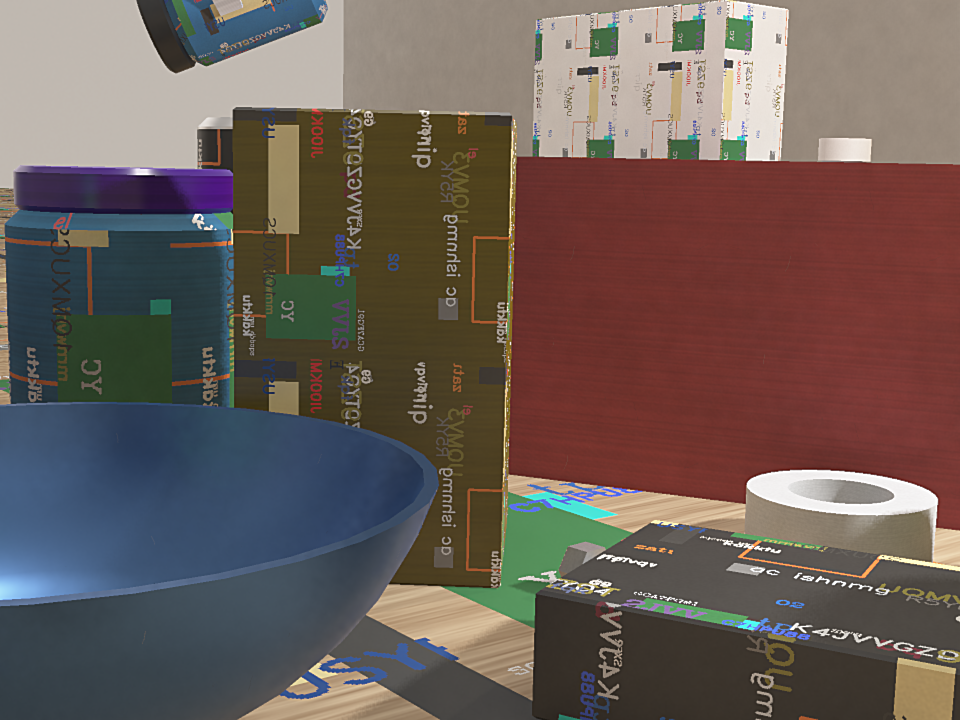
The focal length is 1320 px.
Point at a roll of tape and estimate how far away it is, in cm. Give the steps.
Position in the image: (843, 523)
Edges: (746, 494), (935, 524)
Apparent size = sqrt((935 - 746)^2 + (524 - 494)^2) = 191 px
Real size: about 5.5 cm
Distance = focal length * real size / apparent size = 1320 * 5.5 / 191 = 38.0 cm
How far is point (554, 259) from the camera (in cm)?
48.5
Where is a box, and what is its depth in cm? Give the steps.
Position in the image: (386, 299)
Edges: (234, 344), (510, 350)
Apparent size = sqrt((510 - 234)^2 + (350 - 344)^2) = 276 px
Real size: about 7.5 cm
Distance = focal length * real size / apparent size = 1320 * 7.5 / 276 = 35.9 cm
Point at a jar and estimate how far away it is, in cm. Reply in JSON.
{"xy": [121, 285], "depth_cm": 43.0}
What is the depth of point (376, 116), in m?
0.349
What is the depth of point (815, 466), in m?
0.454
